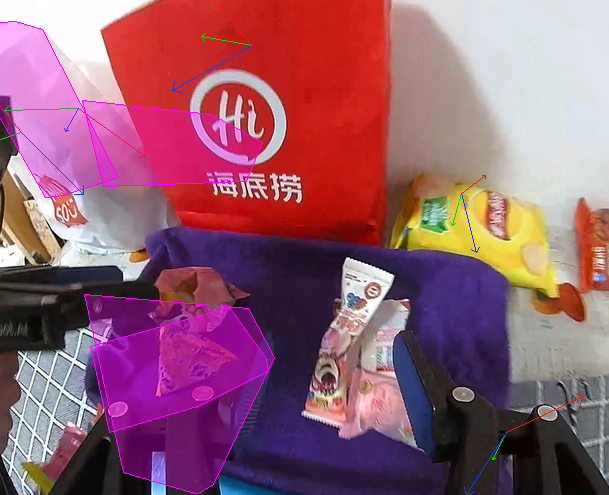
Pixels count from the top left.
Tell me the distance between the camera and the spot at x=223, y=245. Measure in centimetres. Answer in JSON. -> {"estimate_cm": 29.9}
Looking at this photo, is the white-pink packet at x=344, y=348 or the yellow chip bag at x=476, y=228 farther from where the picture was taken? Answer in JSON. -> {"estimate": "yellow chip bag"}
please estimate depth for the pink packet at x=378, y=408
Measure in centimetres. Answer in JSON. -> {"estimate_cm": 18.0}
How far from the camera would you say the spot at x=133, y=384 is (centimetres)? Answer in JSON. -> {"estimate_cm": 22.5}
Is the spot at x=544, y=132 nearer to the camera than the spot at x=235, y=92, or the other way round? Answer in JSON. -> {"estimate": "spot at x=235, y=92"}
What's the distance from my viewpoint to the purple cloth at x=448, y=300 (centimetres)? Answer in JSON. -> {"estimate_cm": 23.2}
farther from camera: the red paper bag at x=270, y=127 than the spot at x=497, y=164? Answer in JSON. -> {"estimate": false}
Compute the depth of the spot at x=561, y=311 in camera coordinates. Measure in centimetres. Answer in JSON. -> {"estimate_cm": 22.0}
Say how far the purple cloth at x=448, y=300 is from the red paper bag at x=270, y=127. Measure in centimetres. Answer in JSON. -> {"estimate_cm": 20.3}
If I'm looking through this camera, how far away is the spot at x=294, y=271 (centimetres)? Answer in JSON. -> {"estimate_cm": 28.4}
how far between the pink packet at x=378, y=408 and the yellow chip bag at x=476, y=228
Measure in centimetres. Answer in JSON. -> {"estimate_cm": 19.2}
